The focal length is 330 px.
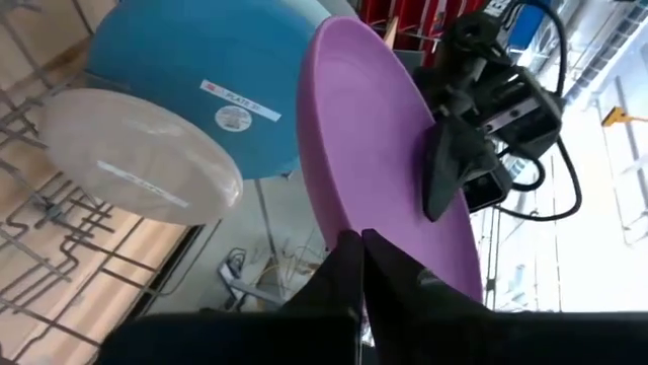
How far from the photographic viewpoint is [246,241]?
297.2 centimetres

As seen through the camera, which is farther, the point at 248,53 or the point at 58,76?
the point at 58,76

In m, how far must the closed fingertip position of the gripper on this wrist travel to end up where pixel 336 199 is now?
0.017

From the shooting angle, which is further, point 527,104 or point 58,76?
point 58,76

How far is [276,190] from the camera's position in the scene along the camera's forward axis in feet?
10.852

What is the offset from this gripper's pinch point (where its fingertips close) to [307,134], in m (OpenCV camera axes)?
(-0.018, -0.037, 0.015)

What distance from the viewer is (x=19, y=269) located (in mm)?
320

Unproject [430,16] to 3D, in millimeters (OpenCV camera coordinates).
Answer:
(1044, -1662, 3218)

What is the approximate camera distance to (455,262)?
0.744 ft

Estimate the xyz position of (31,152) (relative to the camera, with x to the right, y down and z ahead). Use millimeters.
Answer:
(-283, -31, 311)

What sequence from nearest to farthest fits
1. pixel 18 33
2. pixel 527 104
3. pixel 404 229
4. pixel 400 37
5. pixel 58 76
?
pixel 404 229 < pixel 527 104 < pixel 18 33 < pixel 58 76 < pixel 400 37

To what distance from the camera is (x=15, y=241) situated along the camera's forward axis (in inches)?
11.85

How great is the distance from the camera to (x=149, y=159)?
0.278m

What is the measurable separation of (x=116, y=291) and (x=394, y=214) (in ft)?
1.435

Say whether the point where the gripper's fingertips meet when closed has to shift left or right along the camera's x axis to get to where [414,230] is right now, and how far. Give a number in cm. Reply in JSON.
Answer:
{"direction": "right", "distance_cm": 4.6}

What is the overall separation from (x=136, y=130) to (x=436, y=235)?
24.2 cm

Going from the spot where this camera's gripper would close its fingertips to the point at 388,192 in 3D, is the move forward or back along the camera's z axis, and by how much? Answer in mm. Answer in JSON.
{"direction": "forward", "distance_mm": 91}

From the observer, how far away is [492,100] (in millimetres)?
252

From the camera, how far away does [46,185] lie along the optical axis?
1.046 feet

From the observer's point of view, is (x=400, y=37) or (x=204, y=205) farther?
(x=400, y=37)

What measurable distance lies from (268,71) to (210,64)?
0.168 feet

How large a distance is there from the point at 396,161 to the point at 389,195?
0.029 metres

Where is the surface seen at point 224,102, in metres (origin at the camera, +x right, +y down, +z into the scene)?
(-0.099, -0.080, 0.319)

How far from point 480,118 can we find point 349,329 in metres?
0.258

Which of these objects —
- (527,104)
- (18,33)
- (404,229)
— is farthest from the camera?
(18,33)

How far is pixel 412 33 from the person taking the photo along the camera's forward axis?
11.033 feet

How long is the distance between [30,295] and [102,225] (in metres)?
0.092
